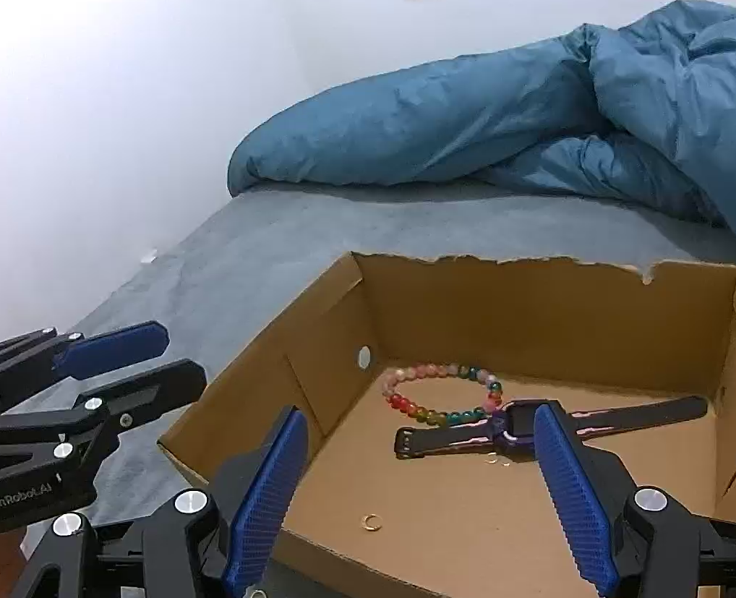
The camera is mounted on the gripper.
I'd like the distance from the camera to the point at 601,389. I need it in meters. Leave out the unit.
0.271
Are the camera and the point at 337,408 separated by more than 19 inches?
No
